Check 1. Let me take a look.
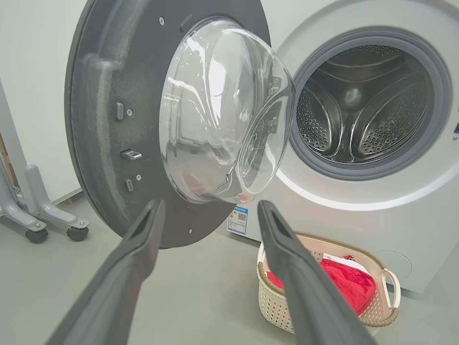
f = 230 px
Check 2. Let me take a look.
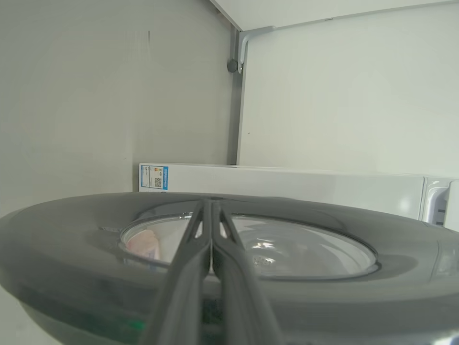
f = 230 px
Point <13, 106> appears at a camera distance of 40.9 cm.
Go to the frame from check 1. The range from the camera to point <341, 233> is 63.0 cm.
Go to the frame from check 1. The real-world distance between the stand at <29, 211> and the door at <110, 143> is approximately 79.1 cm.
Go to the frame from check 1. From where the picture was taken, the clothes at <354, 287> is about 51.5 cm away.
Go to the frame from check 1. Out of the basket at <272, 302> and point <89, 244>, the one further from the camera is point <89, 244>.
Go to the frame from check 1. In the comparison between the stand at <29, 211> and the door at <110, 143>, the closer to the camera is the door.
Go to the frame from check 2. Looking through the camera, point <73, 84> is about 52.6 cm away.
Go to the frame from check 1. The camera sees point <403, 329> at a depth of 55.1 cm.
